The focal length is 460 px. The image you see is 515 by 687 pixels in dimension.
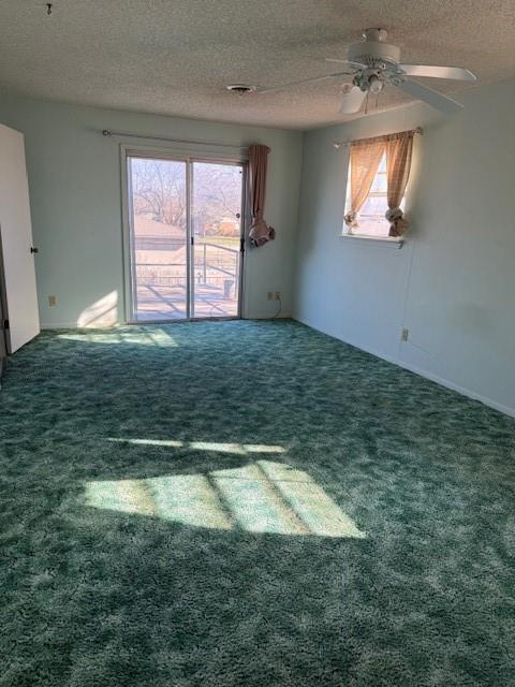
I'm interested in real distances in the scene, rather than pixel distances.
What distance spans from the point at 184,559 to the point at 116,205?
4492 millimetres

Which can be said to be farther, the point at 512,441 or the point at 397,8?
the point at 512,441

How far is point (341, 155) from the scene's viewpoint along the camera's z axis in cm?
530

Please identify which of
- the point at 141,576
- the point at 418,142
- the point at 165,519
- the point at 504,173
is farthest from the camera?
the point at 418,142

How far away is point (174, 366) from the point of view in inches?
168

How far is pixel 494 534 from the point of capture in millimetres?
2090

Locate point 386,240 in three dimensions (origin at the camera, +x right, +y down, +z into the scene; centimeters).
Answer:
(130, -103, 467)

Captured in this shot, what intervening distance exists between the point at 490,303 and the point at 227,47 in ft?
8.61

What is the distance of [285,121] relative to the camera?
532 cm

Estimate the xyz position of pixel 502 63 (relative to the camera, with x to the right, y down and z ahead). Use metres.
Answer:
(1.60, -1.83, 3.03)

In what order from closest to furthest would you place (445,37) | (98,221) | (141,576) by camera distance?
(141,576) < (445,37) < (98,221)

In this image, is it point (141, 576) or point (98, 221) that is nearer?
point (141, 576)

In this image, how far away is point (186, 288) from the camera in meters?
6.02

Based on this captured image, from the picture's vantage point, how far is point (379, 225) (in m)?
4.86

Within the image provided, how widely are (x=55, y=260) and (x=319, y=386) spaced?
3.39 meters

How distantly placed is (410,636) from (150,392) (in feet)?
8.29

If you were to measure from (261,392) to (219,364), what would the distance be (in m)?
0.80

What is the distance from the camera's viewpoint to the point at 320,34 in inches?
106

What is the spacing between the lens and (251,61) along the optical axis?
3.21 metres

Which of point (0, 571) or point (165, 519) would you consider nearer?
point (0, 571)

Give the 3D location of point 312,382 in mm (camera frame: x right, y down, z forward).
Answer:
(476, 338, 3998)

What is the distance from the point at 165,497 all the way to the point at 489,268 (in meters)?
2.93

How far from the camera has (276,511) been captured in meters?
2.20
